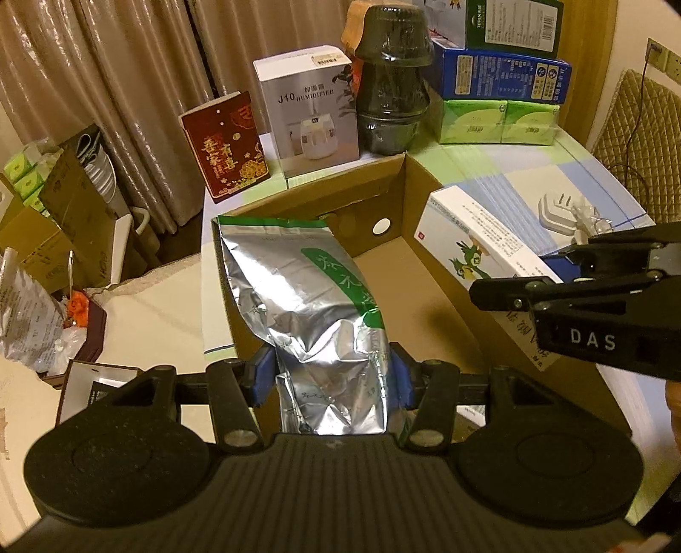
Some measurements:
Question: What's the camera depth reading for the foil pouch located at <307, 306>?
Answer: Roughly 13.7 cm

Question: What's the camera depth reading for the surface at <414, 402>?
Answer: Roughly 9.8 cm

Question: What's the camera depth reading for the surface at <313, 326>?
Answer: Roughly 13.5 cm

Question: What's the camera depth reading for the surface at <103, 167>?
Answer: Roughly 101.1 cm

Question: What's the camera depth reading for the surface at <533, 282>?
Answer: Roughly 13.5 cm

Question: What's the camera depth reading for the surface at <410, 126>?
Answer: Roughly 46.6 cm

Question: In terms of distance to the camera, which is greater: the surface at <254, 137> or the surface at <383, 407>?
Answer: The surface at <254, 137>

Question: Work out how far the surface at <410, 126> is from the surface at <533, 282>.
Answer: Roughly 40.9 cm

